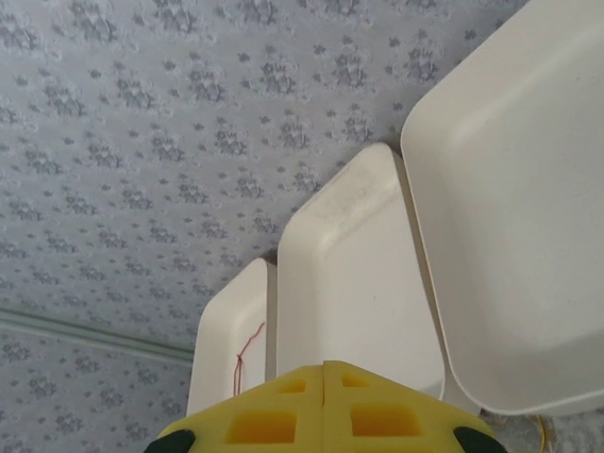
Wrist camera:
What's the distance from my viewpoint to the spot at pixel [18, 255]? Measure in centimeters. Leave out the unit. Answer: 72.9
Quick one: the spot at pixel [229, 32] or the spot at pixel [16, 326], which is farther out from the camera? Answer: spot at pixel [16, 326]
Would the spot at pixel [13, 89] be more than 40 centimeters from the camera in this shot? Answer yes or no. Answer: yes
